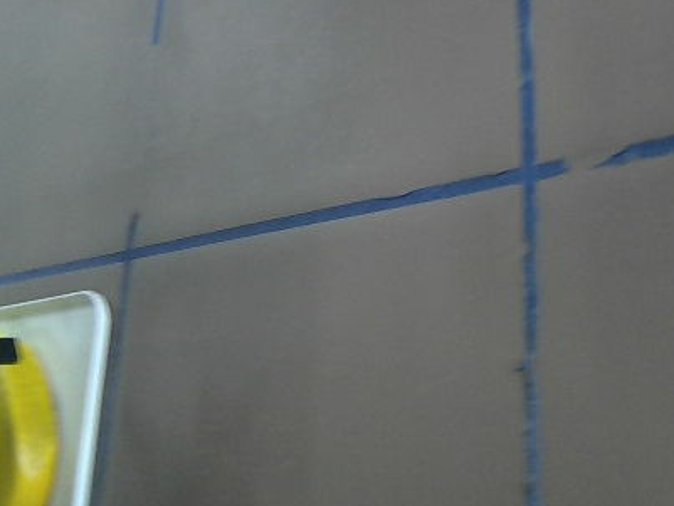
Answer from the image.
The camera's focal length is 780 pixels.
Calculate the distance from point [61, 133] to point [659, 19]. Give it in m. 0.640 metres
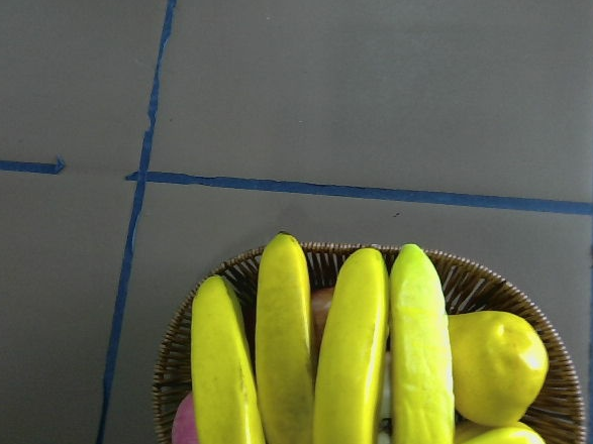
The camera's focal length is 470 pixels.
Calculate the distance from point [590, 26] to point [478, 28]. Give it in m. 0.092 metres
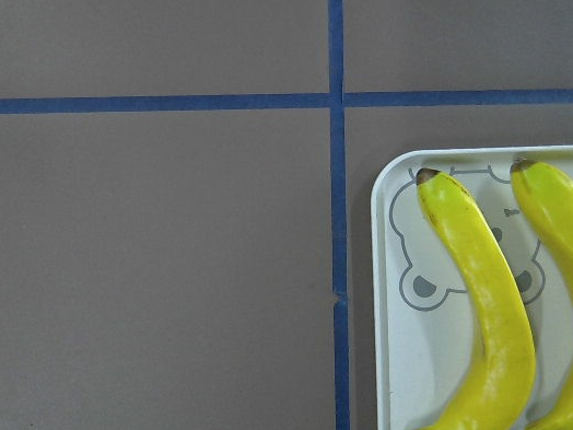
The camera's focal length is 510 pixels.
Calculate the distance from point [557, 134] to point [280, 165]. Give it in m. 0.194 metres
